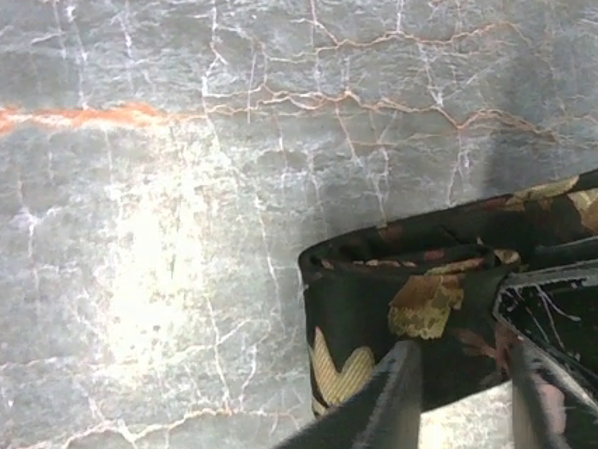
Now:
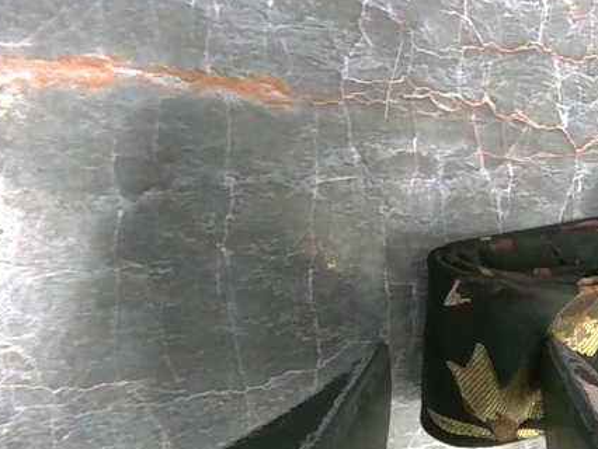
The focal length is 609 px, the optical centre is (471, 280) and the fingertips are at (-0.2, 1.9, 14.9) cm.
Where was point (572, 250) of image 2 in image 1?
[471, 230]
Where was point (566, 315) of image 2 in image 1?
[399, 305]
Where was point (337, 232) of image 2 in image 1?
[217, 227]
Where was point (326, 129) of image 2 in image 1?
[194, 141]
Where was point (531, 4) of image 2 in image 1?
out of view
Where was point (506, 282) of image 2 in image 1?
[365, 272]
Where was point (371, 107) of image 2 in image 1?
[233, 116]
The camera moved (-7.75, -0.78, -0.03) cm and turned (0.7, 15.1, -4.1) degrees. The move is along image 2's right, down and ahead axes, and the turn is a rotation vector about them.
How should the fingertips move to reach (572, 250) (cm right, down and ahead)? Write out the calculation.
Same point in image 1: (471, 230)
Lens distortion: small
Corrected for the turn = (471, 230) rotated by (-0.7, -15.1, 4.1) degrees = (310, 230)
Disparity in x = 310 − 572 = -262 px
Pixels from centre = 310 − 471 = -161 px
Depth = (focal length × move right − pixels from centre × move ahead) ÷ disparity = (609 × (-7.75) − (-161) × (-0.03)) ÷ (-262) = (-4719.75 − 4.83) ÷ (-262) = -4724.58 ÷ (-262) = 18.0 cm
Right of the camera = (x − centre x) × depth ÷ focal length = (572 − 471) × 18.0 ÷ 609 = 3.0 cm
Down from the camera = (y − centre y) × depth ÷ focal length = (250 − 280) × 18.0 ÷ 609 = -0.9 cm
From the fingertips = (right, down, depth) − fingertips = (3.0, -0.9, 18.0) − (-0.2, 1.9, 14.9) = (3.2, -2.8, 3.1) cm
Between the fingers? no
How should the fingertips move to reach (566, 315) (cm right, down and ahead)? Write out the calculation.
Same point in image 1: (399, 305)
Lens distortion: small
Corrected for the turn = (399, 305) rotated by (-0.7, -15.1, 4.1) degrees = (225, 303)
Disparity in x = 225 − 566 = -341 px
Pixels from centre = 225 − 471 = -246 px
Depth = (focal length × move right − pixels from centre × move ahead) ÷ disparity = (609 × (-7.75) − (-246) × (-0.03)) ÷ (-341) = (-4719.75 − 7.38) ÷ (-341) = -4727.13 ÷ (-341) = 13.9 cm
Right of the camera = (x − centre x) × depth ÷ focal length = (566 − 471) × 13.9 ÷ 609 = 2.2 cm
Down from the camera = (y − centre y) × depth ÷ focal length = (315 − 280) × 13.9 ÷ 609 = 0.8 cm
From the fingertips = (right, down, depth) − fingertips = (2.2, 0.8, 13.9) − (-0.2, 1.9, 14.9) = (2.4, -1.1, -1.0) cm
Between the fingers? maybe
